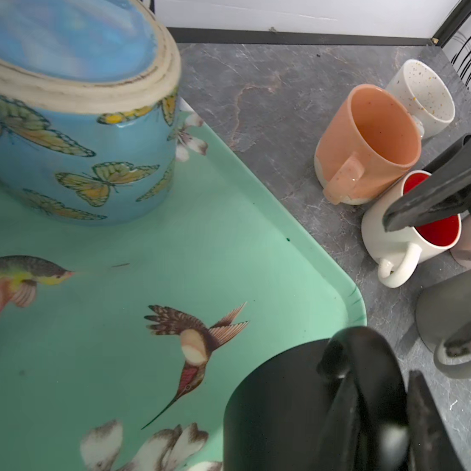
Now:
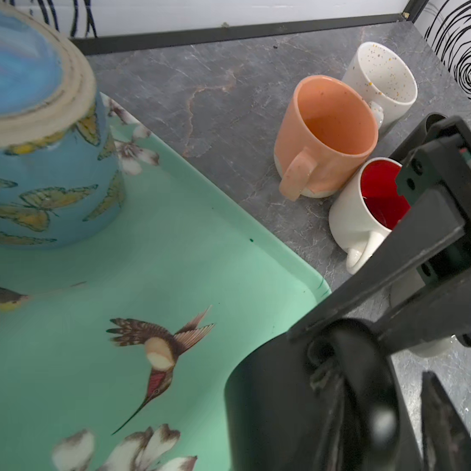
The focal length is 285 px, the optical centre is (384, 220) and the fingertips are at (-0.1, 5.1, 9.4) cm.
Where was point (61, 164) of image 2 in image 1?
[137, 139]
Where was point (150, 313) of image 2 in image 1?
[187, 302]
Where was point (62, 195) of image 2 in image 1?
[128, 171]
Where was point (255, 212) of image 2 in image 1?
[293, 212]
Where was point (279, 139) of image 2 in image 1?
[322, 143]
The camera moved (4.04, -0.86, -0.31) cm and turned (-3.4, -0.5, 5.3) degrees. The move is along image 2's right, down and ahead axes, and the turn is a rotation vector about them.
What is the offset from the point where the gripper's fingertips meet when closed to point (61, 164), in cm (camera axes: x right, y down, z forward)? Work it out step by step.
In image 1: (137, 139)
Lens distortion: small
Corrected for the turn = (137, 139) rotated by (3.4, 0.5, -5.3) degrees = (130, 145)
Shift in x = 130 − 61 = 69 px
Pixels from centre = 130 − 384 = -254 px
Depth = (focal length × move right − pixels from centre × move ahead) ÷ shift = (285 × 4.04 − (-254) × (-0.31)) ÷ 69 = (1151.4 − 78.74) ÷ 69 = 1072.66 ÷ 69 = 15.5 cm
Right of the camera = (x − centre x) × depth ÷ focal length = (61 − 384) × 15.5 ÷ 285 = -17.6 cm
Down from the camera = (y − centre y) × depth ÷ focal length = (164 − 220) × 15.5 ÷ 285 = -3.0 cm
From the fingertips = (right, down, depth) − fingertips = (-17.6, -3.0, 15.5) − (-0.1, 5.1, 9.4) = (-17.5, -8.1, 6.1) cm
Is that point where the fingertips would close? no
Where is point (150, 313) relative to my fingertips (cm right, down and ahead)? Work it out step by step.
In image 1: (187, 302)
Lens distortion: small
Corrected for the turn = (187, 302) rotated by (3.4, 0.5, -5.3) degrees = (201, 301)
Shift in x = 201 − 150 = 51 px
Pixels from centre = 201 − 384 = -183 px
Depth = (focal length × move right − pixels from centre × move ahead) ÷ shift = (285 × 4.04 − (-183) × (-0.31)) ÷ 51 = (1151.4 − 56.73) ÷ 51 = 1094.67 ÷ 51 = 21.5 cm
Right of the camera ≈ -17.7 cm
Down from the camera ≈ 6.5 cm
From the fingertips = (right, down, depth) − fingertips = (-17.7, 6.5, 21.5) − (-0.1, 5.1, 9.4) = (-17.6, 1.4, 12.1) cm
Is that point where the fingertips would close? no
